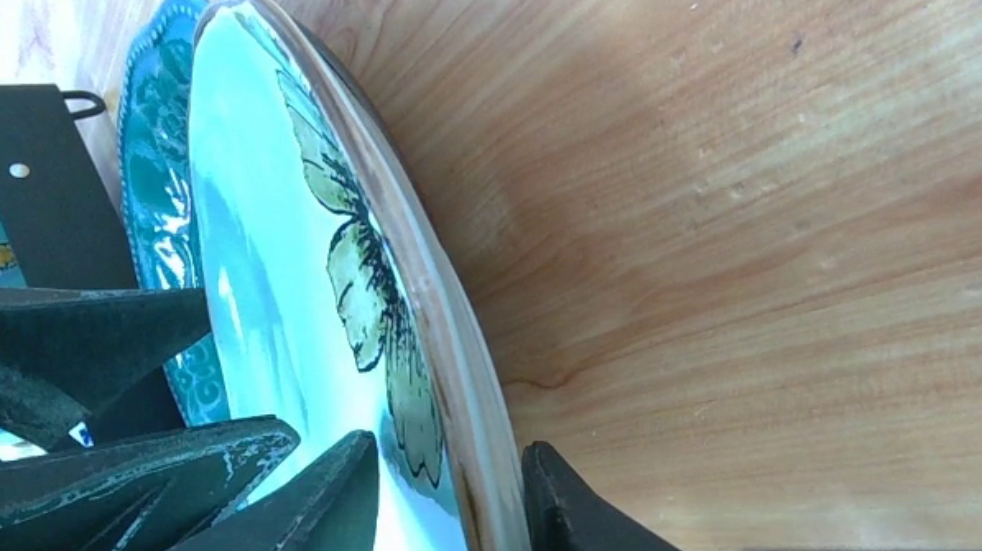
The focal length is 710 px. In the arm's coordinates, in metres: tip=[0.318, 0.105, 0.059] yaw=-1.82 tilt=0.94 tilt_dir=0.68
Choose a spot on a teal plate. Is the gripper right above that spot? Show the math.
Teal plate: at (160, 226)
Where the gripper would land: (582, 391)
Offset right in the picture ≈ -0.188 m
Offset up in the picture ≈ 0.022 m
Picture right, in the arm's axes = (cos(yaw), sin(yaw)) = (cos(-1.82), sin(-1.82)) = (-0.247, -0.969)
Picture up, in the arm's axes = (-sin(yaw), cos(yaw)) = (0.969, -0.247)
Move = offset right × picture right + offset up × picture up = -0.188 × (-0.247, -0.969) + 0.022 × (0.969, -0.247) = (0.068, 0.177) m
Goal = tip + move = (0.318, 0.105) + (0.068, 0.177) = (0.386, 0.282) m
Distance to move = √(0.068² + 0.177²) = 0.190 m
Lined up (within 0.02 m)? 0.190 ≥ 0.02, so no
